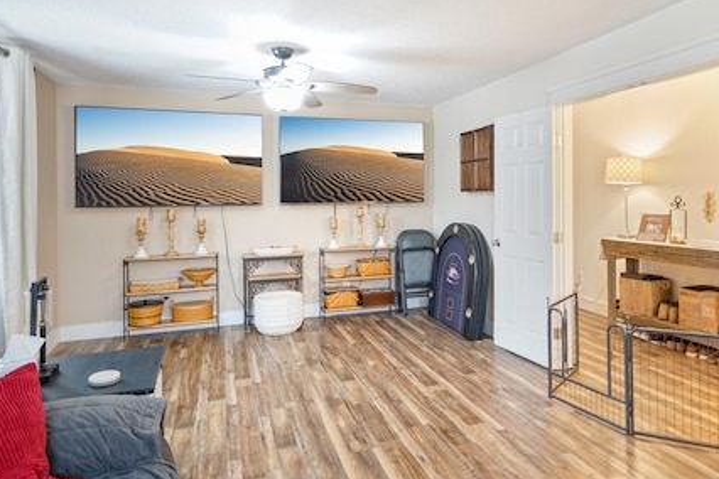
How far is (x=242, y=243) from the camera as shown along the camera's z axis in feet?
18.7

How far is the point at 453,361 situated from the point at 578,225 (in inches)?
111

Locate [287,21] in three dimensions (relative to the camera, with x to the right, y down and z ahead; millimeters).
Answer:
(-432, -1356, 3043)

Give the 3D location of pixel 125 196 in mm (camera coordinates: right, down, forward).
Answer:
(-2302, -458, 5315)

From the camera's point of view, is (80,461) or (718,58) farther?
(718,58)

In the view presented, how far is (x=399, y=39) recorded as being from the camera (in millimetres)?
3358

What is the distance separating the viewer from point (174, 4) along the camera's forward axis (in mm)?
2847

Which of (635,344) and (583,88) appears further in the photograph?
(635,344)

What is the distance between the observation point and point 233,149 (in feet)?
18.0

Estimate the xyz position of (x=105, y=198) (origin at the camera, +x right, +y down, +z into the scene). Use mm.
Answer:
(-2468, -437, 5267)

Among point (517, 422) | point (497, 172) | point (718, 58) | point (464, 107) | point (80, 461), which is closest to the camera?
point (80, 461)

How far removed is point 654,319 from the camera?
14.7 ft

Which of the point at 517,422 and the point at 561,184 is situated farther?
the point at 561,184

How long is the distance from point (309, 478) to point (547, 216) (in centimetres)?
252

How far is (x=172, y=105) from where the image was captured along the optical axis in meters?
5.37

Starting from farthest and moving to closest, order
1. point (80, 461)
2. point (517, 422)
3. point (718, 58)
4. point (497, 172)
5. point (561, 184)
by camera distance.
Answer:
point (497, 172)
point (561, 184)
point (517, 422)
point (718, 58)
point (80, 461)

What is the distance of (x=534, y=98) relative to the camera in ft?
13.1

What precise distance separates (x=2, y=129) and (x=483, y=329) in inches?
167

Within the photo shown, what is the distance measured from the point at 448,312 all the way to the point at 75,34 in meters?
3.99

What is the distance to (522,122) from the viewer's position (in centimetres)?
406

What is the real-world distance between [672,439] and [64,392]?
3136mm

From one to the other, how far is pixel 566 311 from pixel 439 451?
161 centimetres

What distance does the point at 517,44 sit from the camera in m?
3.38
